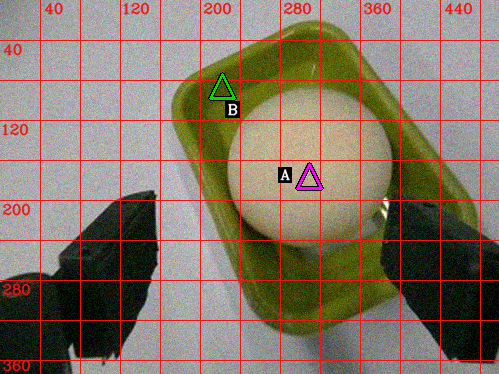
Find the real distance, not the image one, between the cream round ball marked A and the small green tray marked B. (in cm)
7.4 centimeters
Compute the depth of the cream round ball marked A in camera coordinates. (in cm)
13.0 centimeters
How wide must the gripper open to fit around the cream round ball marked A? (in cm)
6.5 centimeters
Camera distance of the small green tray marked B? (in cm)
17.3 centimeters
